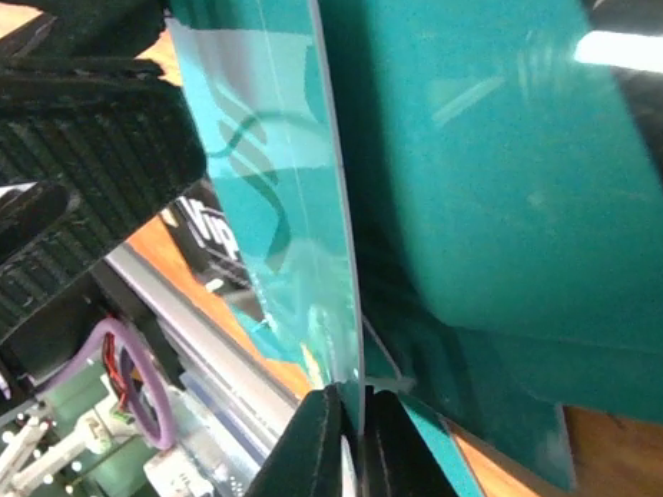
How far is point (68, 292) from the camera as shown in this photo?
13.51 inches

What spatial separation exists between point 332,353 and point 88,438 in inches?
52.52

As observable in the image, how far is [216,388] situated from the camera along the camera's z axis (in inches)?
10.49

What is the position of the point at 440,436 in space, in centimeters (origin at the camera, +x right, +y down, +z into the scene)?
(1.9, 3.2, 9.9)

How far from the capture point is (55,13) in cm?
8.0

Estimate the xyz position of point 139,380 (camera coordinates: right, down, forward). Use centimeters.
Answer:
(-11.8, 8.1, 35.3)

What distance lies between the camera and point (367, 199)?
0.227 ft

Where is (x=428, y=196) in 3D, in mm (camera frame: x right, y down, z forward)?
(10, -5, 58)

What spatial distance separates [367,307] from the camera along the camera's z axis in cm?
8.7

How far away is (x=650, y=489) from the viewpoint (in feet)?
0.204

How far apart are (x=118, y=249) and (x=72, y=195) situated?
25.5 centimetres

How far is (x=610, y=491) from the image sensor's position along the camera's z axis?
0.069 m

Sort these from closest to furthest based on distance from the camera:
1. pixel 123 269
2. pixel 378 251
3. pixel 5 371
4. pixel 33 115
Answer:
1. pixel 33 115
2. pixel 378 251
3. pixel 123 269
4. pixel 5 371

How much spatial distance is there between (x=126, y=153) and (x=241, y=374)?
17.6 cm

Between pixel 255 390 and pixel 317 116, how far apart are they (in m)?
0.174

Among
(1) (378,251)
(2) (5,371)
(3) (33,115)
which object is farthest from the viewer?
(2) (5,371)

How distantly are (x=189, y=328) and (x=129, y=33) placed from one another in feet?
0.602

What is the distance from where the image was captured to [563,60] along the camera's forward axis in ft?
0.130

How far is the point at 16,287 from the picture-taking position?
68 mm

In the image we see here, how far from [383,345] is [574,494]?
0.110 feet

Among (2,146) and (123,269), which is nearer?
(2,146)

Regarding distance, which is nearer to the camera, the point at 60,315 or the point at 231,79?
the point at 231,79
